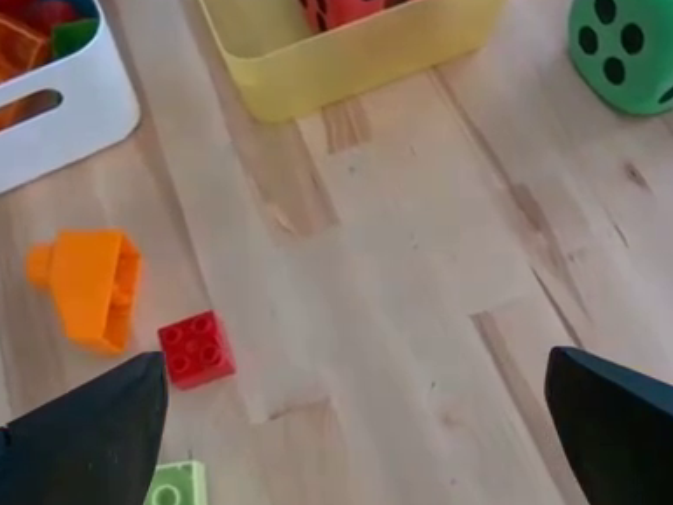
In the picture, if the orange block at column 84, row 268 slid a little to the left, would the sideways gap between the orange block at column 84, row 268 and the red block at column 193, row 339 widen?
Answer: yes
Scanning the image from left to right, is the green die at column 666, row 28 passed before the orange block at column 84, row 268?
Answer: no
A mislabeled point sits on the red block at column 193, row 339 although it was supposed to mark the green die at column 666, row 28. Is the mistake an offset to the left or right?
Answer: left
